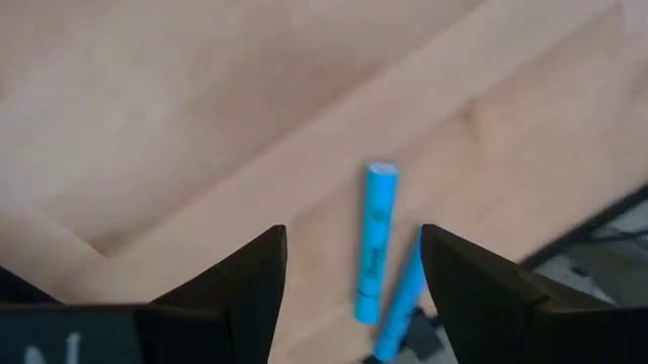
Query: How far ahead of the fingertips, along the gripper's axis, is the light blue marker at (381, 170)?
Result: 9.0 centimetres
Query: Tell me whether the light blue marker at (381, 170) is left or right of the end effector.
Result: Right
